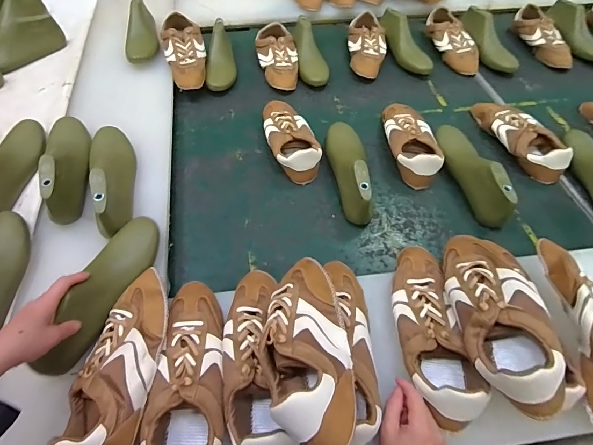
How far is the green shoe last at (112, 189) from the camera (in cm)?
65.2
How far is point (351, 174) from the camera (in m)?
0.693
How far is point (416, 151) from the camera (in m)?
0.761
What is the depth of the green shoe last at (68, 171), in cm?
68.0
